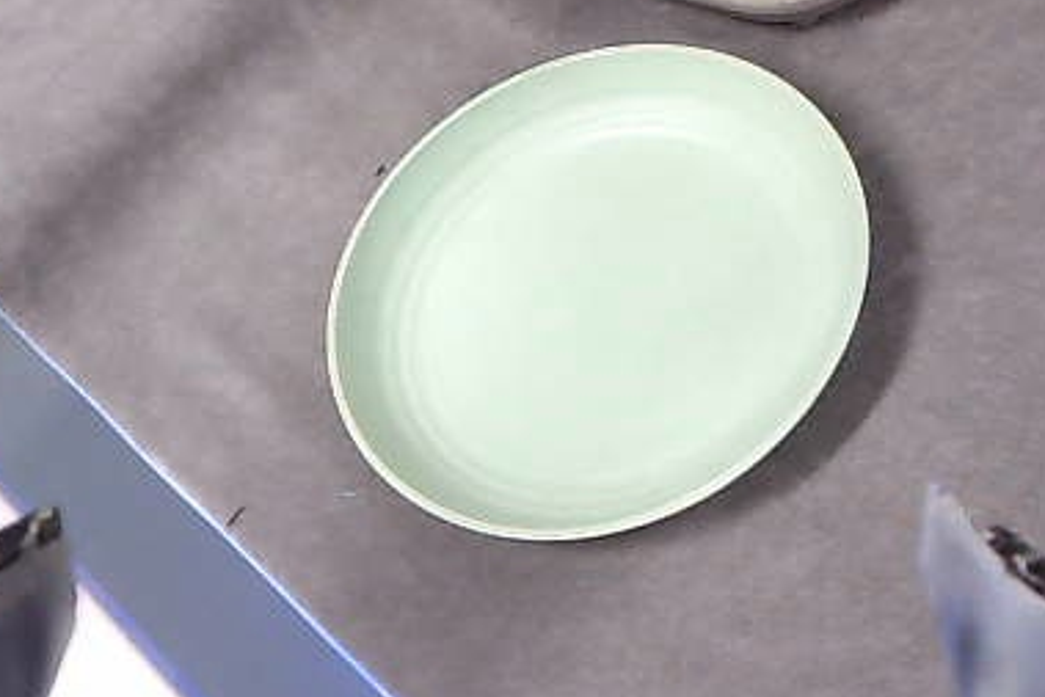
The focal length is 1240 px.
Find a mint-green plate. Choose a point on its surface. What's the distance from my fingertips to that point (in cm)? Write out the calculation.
Where the fingertips would meet: at (508, 544), depth ≈ 13.4 cm
Mint-green plate: at (594, 301), depth ≈ 45.2 cm
Forward = object depth − fingertip depth = 45.2 − 13.4 = 31.8 cm
Right of the fingertips ≈ 3.1 cm
Down from the fingertips ≈ -2.7 cm
Total distance = √(forward² + right² + down²) = √(31.8² + 3.1² + (-2.7)²) = 32.1 cm
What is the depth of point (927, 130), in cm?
43.7
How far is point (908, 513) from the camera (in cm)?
37.3
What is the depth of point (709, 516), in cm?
39.8
